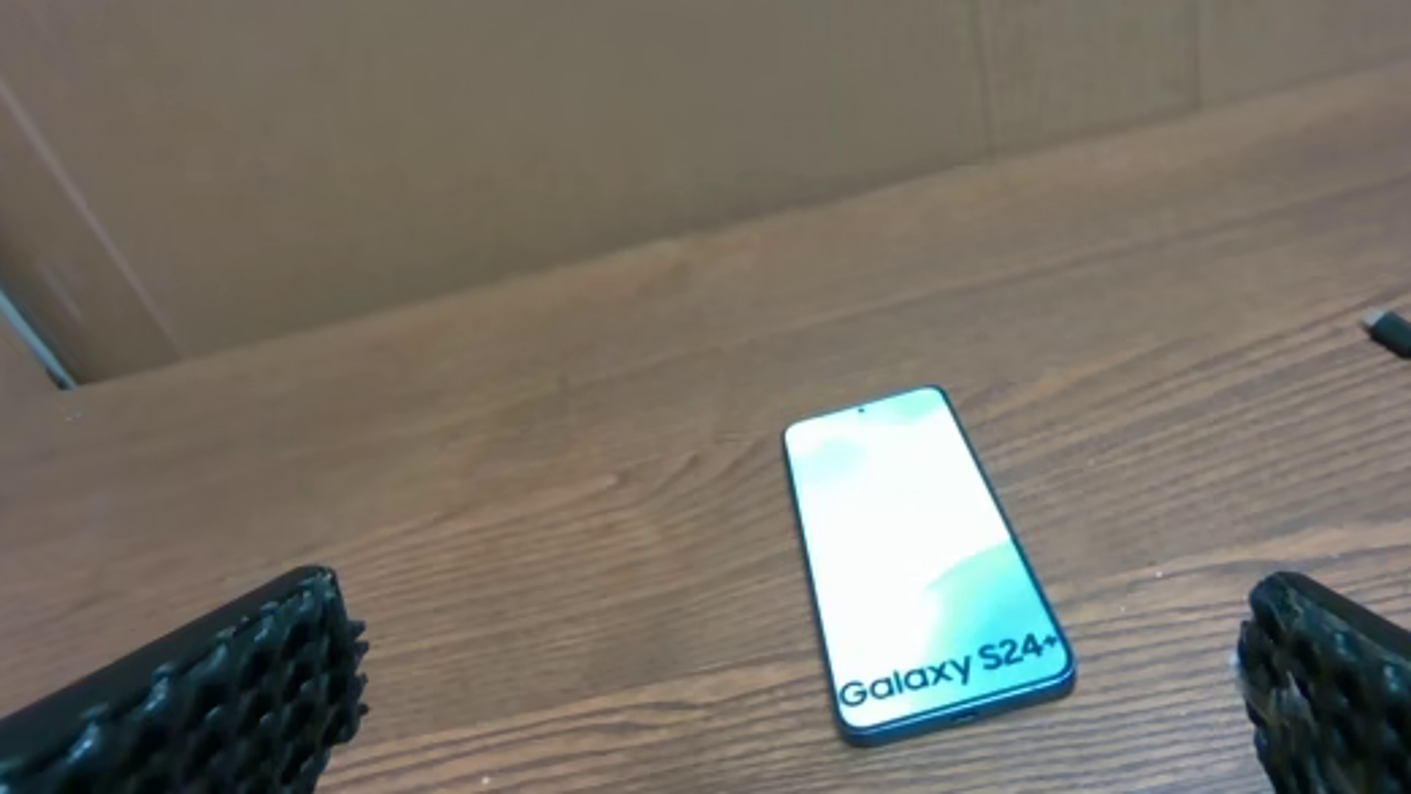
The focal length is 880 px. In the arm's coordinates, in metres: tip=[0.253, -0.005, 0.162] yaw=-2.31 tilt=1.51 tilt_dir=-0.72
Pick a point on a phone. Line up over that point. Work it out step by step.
Phone: pixel (946, 643)
Spot straight below the gripper: below the image
Error right in the image ≈ 0.019 m
Error up in the image ≈ 0.128 m
Image right, in the arm's axes = (cos(yaw), sin(yaw)) = (cos(-2.31), sin(-2.31)) = (-0.674, -0.739)
Image up, in the arm's axes = (-sin(yaw), cos(yaw)) = (0.739, -0.674)
Move = error right × image right + error up × image up = 0.019 × (-0.674, -0.739) + 0.128 × (0.739, -0.674) = (0.082, -0.100) m
New position = tip + move = (0.253, -0.005) + (0.082, -0.100) = (0.335, -0.105) m
Distance to move = √(0.082² + (-0.100)²) = 0.129 m
Lined up before moving (within 0.02 m)? 0.129 ≥ 0.02, so no
